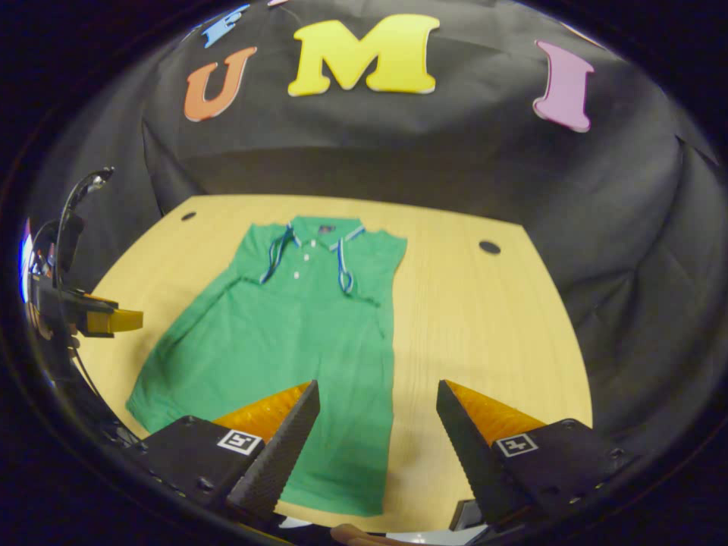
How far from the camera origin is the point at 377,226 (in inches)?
22.04

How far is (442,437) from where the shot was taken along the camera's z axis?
0.211 meters

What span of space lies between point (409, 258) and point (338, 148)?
33.9cm

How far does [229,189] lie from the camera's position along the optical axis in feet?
2.126

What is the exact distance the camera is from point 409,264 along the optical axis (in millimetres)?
458

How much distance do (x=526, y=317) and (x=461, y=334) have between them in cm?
14.8

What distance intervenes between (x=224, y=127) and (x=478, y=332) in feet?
2.650

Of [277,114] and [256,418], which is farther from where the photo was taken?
[277,114]

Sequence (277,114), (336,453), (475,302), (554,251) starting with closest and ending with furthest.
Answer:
(336,453), (475,302), (277,114), (554,251)

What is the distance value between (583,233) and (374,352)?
0.669 meters

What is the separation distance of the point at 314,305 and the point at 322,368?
116 mm

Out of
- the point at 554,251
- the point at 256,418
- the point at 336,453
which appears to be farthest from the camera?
the point at 554,251

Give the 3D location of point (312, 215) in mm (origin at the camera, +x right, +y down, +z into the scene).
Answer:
(-131, -162, 580)

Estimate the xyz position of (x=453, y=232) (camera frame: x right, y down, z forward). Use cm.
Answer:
(21.8, -11.4, 55.5)

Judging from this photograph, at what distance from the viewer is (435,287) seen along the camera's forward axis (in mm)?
411

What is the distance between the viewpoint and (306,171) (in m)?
0.570

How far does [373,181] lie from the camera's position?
576mm

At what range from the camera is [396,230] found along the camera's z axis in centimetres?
55.2

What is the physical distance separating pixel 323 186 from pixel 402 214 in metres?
0.229

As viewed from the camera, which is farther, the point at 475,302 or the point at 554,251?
the point at 554,251

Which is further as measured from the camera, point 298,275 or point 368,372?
point 298,275

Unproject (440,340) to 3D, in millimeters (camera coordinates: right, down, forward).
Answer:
(109, 110, 326)

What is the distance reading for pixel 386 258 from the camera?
46.4 cm
